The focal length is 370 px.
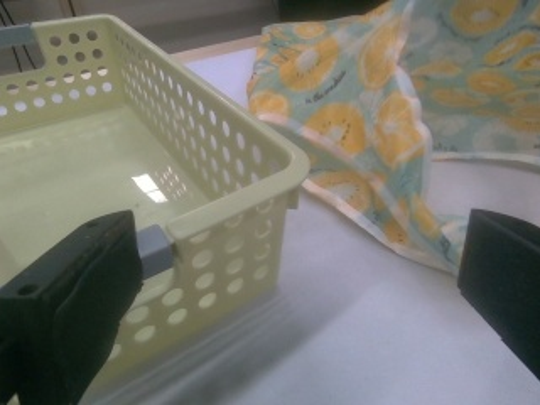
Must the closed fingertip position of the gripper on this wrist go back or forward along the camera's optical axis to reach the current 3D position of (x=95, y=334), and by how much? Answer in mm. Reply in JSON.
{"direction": "back", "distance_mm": 44}

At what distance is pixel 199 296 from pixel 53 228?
0.135 m

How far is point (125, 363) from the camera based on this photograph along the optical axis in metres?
0.160

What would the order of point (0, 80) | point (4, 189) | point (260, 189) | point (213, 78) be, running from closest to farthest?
point (260, 189)
point (4, 189)
point (0, 80)
point (213, 78)

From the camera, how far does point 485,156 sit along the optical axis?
11.16 inches

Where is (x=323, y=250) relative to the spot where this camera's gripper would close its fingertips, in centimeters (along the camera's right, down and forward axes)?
(2.5, 2.2, 11.4)

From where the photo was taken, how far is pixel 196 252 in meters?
0.141

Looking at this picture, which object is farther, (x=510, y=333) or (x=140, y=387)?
(x=140, y=387)

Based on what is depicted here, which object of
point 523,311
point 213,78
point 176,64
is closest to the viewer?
point 523,311

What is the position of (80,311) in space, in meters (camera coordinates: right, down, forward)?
(-0.034, 0.020, 0.065)

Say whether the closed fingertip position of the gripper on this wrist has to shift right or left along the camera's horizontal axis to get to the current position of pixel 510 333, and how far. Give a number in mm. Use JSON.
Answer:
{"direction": "right", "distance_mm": 44}

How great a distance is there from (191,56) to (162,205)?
35.2cm

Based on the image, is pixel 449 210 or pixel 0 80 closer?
pixel 449 210

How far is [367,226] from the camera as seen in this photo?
228 millimetres

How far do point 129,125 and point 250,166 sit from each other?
0.638 feet

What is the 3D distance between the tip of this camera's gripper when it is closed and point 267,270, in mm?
78

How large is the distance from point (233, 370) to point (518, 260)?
0.448 feet

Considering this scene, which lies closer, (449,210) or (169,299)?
(169,299)

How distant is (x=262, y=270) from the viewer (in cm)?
18.4

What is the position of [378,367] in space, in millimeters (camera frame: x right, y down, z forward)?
(51, 78, 174)

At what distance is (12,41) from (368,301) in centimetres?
33.6

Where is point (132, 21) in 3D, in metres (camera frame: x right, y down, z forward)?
(-0.542, -0.714, 1.424)

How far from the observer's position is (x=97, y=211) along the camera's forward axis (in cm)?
24.7

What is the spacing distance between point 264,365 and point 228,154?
0.113 meters

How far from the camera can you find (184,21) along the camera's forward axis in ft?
5.104

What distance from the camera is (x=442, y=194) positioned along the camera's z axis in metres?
0.257

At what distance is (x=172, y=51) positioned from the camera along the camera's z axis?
159.5cm
